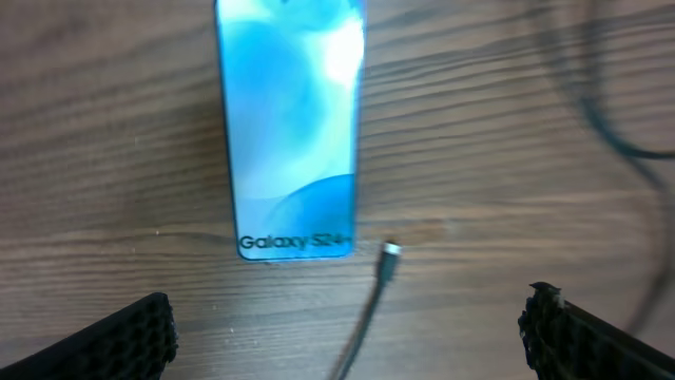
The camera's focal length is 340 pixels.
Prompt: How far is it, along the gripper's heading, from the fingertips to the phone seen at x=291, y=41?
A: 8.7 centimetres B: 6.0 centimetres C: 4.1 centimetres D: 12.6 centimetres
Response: D

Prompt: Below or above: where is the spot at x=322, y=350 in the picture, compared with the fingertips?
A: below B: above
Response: A

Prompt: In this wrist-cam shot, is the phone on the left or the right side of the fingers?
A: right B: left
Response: B

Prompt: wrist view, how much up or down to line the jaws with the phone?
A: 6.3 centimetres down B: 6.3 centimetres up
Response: B

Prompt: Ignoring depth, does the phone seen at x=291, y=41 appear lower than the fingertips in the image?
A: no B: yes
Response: A

